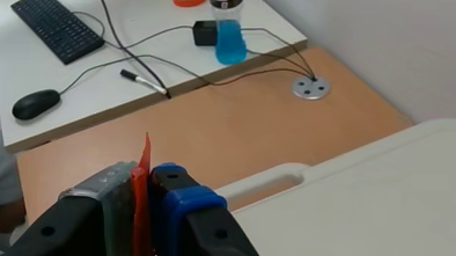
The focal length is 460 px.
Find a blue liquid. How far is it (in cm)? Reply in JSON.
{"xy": [229, 48], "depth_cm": 99.0}
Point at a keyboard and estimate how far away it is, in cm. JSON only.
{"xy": [65, 34], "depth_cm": 116.3}
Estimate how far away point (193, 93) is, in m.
0.960
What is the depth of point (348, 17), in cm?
87.7
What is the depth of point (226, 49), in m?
0.993
